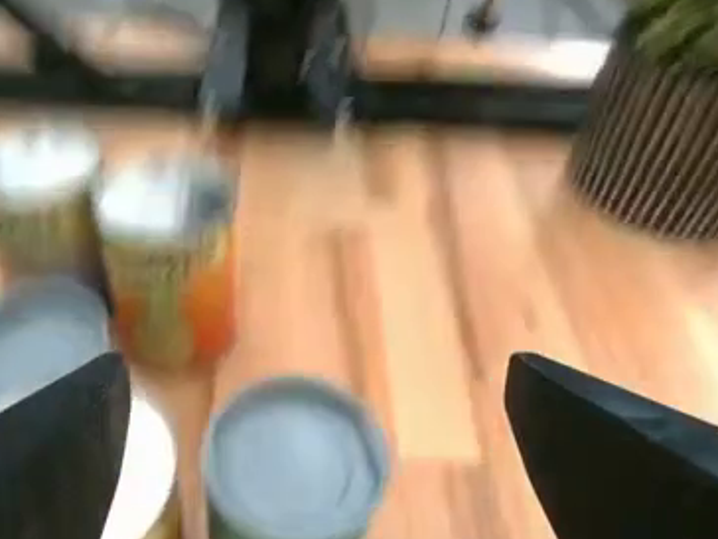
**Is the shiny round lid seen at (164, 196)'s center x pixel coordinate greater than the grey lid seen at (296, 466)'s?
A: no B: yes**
A

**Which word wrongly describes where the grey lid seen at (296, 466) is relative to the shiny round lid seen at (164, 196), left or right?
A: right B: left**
B

